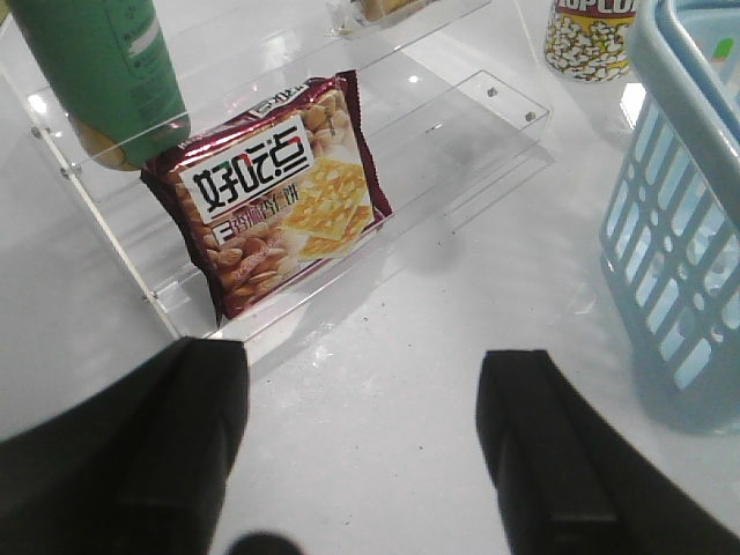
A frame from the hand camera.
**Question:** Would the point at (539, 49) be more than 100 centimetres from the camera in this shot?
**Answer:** No

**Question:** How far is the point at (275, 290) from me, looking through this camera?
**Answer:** Approx. 37.8 centimetres

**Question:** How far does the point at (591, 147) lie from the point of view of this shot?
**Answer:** Approx. 49.7 centimetres

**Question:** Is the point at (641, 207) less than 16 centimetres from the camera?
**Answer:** No

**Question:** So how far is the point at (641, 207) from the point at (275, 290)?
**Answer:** Approx. 23.5 centimetres

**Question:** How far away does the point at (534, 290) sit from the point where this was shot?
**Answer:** Approx. 40.7 centimetres

